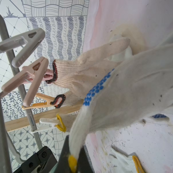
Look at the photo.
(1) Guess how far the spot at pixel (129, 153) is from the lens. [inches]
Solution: 13.6 in
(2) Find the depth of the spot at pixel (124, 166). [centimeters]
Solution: 37.4 cm
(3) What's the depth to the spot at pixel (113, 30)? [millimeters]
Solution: 308 mm
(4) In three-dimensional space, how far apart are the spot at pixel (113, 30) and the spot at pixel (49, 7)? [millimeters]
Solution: 284 mm
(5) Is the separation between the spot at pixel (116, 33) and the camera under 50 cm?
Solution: Yes
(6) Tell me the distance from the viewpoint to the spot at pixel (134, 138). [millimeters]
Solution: 313 mm
